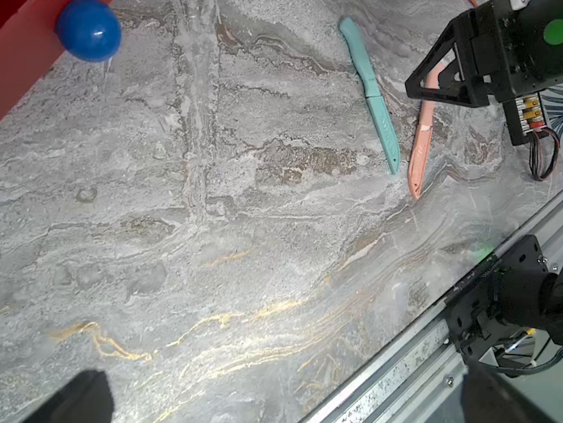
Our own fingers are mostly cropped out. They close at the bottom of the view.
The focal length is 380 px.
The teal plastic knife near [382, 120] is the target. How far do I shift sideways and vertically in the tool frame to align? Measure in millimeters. 104 millimeters right, 51 millimeters down
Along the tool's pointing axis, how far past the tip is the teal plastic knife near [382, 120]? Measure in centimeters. 34.3 centimeters
